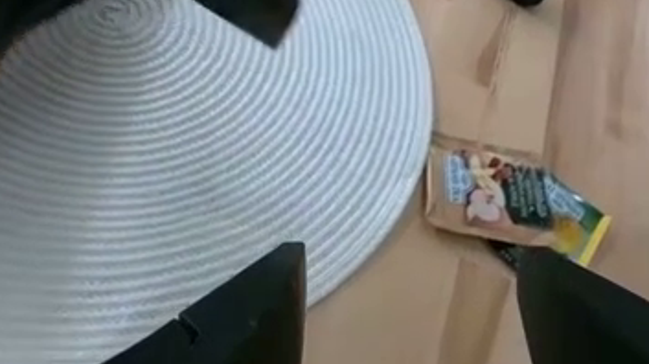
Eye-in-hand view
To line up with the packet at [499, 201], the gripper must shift right.
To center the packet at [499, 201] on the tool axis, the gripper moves 2 inches to the right and 3 inches down.
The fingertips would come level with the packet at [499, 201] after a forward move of 8 inches.
